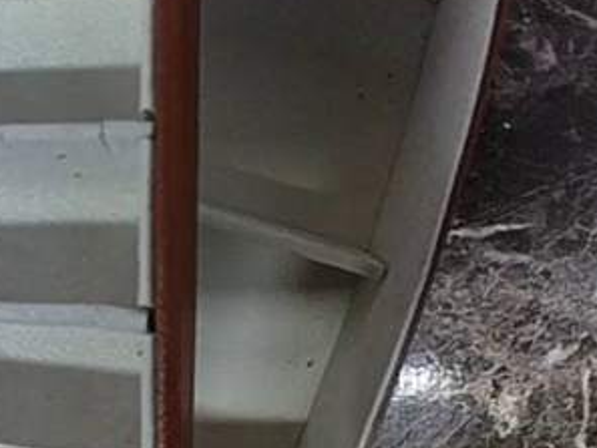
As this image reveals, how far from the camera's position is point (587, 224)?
225 millimetres

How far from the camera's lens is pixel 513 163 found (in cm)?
22.0

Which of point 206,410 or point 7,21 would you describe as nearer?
point 7,21

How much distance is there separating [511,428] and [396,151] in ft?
0.346

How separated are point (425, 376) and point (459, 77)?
0.103 metres

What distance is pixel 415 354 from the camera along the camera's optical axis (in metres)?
0.224

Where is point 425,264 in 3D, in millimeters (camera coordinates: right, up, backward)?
(29, -9, -158)

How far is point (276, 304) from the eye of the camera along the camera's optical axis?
8.53 inches

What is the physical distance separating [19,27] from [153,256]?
0.139 feet

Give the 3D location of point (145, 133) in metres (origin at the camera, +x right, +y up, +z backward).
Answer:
(-0.018, 0.011, -0.081)

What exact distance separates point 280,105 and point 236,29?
2.7 cm

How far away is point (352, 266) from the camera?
205mm

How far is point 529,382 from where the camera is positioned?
0.229 m

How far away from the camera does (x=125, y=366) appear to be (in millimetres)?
95

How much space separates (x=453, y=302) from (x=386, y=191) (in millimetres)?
43

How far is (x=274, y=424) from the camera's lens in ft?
0.727

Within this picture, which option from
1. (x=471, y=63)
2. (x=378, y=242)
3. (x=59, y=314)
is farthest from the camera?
(x=378, y=242)

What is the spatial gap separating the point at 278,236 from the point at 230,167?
0.026 meters

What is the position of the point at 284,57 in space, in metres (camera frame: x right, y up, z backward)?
(-0.004, 0.051, -0.209)

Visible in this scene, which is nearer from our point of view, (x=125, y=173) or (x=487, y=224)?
(x=125, y=173)

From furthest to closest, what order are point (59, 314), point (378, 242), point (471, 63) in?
point (378, 242) > point (471, 63) > point (59, 314)

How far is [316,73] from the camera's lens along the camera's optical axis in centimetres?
21.0

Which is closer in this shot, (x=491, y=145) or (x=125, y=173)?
(x=125, y=173)
